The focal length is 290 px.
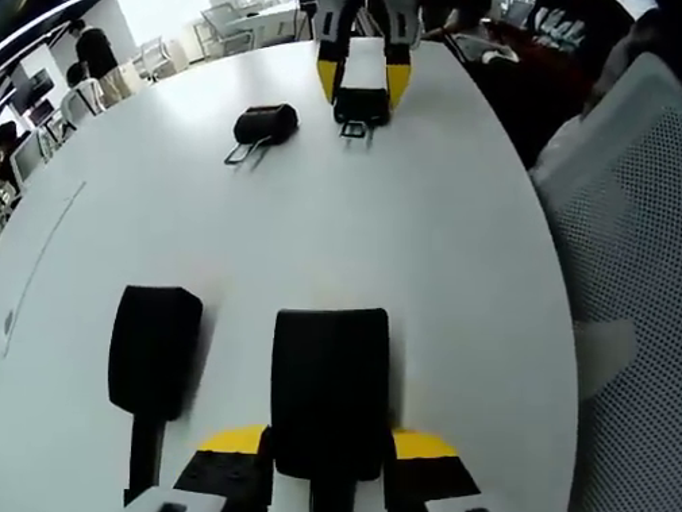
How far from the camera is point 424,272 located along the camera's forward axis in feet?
0.52

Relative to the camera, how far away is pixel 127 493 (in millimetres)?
85

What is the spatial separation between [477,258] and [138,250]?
0.25 m

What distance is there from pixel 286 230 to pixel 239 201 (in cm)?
5.2

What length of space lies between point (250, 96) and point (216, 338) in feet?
1.04

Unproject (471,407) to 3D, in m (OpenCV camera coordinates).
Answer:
(0.066, 0.071, 0.115)

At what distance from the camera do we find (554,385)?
113 mm

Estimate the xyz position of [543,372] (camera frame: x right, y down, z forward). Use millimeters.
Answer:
(113, 59, 118)

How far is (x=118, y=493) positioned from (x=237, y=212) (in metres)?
0.22

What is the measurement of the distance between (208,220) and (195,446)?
0.507 feet

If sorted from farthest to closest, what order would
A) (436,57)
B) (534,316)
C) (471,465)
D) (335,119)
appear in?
(436,57), (335,119), (534,316), (471,465)

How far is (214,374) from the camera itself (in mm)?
134

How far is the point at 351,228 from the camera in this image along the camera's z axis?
0.18m

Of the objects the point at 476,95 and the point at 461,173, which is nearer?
the point at 461,173

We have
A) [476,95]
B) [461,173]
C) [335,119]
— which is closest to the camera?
[461,173]

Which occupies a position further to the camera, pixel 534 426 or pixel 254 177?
pixel 254 177

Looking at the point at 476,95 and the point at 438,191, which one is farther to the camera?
the point at 476,95

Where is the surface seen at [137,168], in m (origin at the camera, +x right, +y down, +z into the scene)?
(-0.242, -0.116, 0.271)

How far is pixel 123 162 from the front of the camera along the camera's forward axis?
0.29 metres

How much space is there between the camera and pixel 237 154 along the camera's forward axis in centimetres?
24.1

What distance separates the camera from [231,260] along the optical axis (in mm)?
174

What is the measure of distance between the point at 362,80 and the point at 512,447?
388 mm

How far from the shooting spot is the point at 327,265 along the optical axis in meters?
0.17
